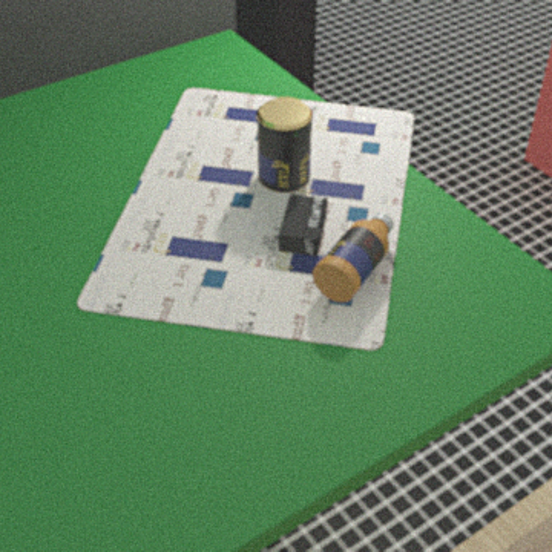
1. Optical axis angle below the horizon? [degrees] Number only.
43
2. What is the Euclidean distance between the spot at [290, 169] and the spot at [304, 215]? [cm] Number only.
8.2
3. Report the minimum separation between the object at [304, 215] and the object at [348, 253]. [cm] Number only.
2.5
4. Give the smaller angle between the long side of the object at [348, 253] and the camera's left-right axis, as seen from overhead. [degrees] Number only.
58
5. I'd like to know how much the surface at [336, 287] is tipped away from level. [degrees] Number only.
90
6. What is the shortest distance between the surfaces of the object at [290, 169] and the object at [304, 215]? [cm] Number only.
3.2
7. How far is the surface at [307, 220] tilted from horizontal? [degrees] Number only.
0
